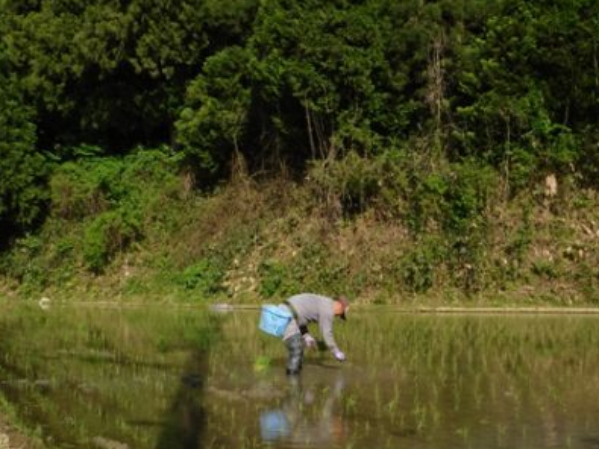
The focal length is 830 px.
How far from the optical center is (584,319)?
18845mm

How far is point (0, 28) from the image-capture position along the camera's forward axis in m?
31.3

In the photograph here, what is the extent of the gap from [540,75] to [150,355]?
46.7 ft

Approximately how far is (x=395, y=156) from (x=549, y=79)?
482 cm

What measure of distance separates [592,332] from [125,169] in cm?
1993

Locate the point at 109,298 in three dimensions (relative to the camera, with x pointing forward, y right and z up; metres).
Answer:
(27.66, -6.21, -2.43)

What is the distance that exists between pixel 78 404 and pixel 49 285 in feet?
66.1

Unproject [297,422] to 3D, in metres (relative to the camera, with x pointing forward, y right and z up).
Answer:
(9.23, -0.02, -2.21)

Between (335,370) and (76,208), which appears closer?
(335,370)

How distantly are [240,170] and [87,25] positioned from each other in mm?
7014

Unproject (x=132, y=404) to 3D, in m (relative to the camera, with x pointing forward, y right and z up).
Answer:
(10.47, -2.09, -2.26)

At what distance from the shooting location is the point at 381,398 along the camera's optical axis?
34.3 feet

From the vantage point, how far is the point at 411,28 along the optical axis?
23856 mm

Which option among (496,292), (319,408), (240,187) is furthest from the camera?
(240,187)

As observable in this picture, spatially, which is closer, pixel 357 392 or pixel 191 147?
pixel 357 392

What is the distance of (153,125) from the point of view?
31378mm

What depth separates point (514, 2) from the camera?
2333 centimetres

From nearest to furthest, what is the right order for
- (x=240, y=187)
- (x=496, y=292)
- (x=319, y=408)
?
(x=319, y=408) < (x=496, y=292) < (x=240, y=187)

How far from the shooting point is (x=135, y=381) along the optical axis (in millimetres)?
12092

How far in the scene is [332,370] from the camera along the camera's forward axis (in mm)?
12277

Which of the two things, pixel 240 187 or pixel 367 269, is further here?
pixel 240 187

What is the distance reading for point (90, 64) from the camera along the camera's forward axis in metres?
29.0

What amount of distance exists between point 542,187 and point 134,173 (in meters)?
15.2
